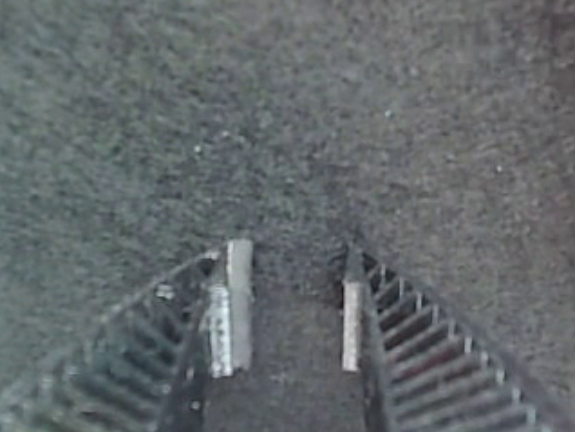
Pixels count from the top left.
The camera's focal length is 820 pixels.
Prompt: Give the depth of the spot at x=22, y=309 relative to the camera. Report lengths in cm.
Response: Maybe 16.2 cm.

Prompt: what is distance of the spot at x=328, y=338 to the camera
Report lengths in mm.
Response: Estimated at 164 mm.

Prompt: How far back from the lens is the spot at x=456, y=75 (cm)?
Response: Somewhere near 14.3 cm.

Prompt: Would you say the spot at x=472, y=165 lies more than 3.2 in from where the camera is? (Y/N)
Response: Y.

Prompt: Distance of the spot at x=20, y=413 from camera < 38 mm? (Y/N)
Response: N.

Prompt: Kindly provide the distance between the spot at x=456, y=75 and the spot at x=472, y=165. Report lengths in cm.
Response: It comes to 1.7 cm.

